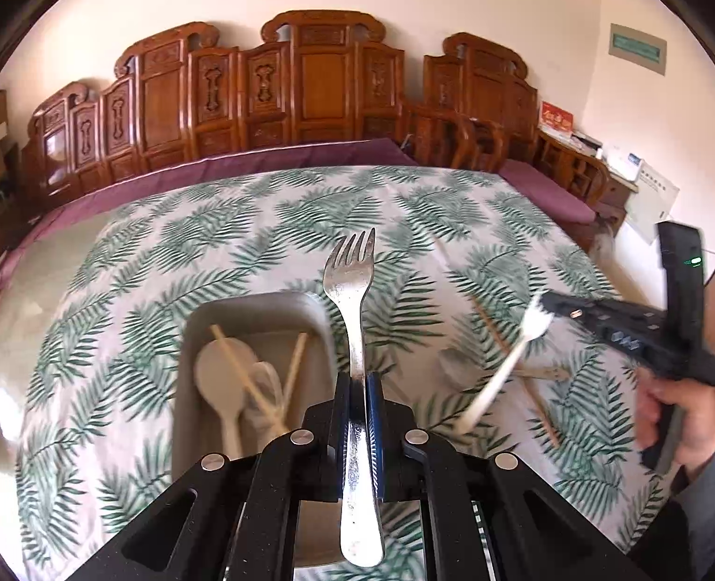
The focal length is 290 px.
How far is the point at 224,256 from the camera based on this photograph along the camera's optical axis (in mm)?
354

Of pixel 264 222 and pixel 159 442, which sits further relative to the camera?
pixel 264 222

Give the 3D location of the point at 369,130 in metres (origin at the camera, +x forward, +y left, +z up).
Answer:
(1.108, -0.052, 0.692)

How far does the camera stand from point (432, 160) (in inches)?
34.75

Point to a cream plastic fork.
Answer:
[505,365]

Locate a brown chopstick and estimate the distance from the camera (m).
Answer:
(492, 325), 0.298 m

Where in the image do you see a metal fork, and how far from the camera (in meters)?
[354, 318], 0.136 meters

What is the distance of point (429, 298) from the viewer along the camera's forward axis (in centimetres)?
32.1

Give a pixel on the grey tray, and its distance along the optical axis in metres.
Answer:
(247, 305), 0.238 metres

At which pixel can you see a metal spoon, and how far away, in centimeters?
(453, 365), 25.7 centimeters

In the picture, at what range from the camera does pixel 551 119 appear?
116.1cm

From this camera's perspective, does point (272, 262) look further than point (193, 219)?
No

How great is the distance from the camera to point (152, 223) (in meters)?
0.419

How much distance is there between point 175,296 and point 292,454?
309 mm

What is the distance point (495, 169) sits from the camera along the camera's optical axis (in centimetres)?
75.4

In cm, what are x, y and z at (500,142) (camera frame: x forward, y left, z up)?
(69.4, -41.7, 44.2)

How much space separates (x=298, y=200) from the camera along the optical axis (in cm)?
47.0

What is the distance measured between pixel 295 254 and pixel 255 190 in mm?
226

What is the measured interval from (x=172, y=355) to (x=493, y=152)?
909 millimetres

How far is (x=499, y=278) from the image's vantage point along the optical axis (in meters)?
0.359

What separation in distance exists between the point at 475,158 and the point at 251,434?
3.144ft

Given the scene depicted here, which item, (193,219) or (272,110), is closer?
(193,219)

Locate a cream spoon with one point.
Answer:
[220, 370]
